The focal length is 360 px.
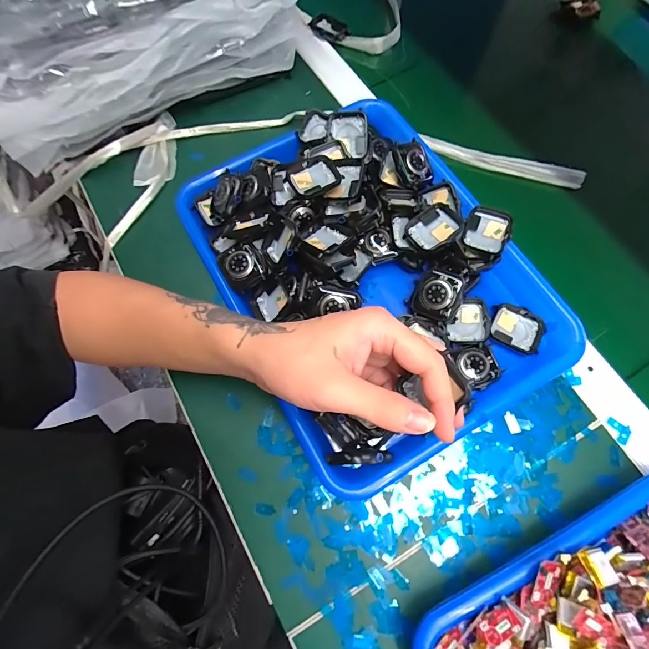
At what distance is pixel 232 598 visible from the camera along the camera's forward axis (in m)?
0.341

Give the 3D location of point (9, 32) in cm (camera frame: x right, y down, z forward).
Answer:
(-27.0, -25.0, 31.0)

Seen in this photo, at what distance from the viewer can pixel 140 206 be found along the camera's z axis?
1.248ft

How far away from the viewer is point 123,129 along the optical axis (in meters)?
0.402

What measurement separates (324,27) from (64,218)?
0.884m

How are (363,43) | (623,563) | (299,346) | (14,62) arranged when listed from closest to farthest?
1. (299,346)
2. (623,563)
3. (14,62)
4. (363,43)

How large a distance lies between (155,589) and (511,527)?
301 millimetres

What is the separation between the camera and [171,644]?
30.4 centimetres

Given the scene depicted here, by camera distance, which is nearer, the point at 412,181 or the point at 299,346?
the point at 299,346

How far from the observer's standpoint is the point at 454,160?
39.6cm

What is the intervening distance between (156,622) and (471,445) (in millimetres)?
300

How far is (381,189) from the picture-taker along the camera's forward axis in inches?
13.63

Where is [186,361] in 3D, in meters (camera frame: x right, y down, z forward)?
(-0.101, 0.027, 0.264)

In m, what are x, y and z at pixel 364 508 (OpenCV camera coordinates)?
(0.032, 0.148, 0.290)

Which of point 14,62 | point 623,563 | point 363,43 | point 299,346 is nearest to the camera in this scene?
point 299,346

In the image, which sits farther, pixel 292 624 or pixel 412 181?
pixel 412 181

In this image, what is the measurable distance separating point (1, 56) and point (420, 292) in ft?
1.409

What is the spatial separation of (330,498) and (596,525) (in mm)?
189

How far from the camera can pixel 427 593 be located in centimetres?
27.1

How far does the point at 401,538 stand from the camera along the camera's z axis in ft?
0.927

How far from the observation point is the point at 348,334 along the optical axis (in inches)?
8.18

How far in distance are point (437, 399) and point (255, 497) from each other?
18.3cm

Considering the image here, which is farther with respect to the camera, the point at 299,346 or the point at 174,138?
the point at 174,138
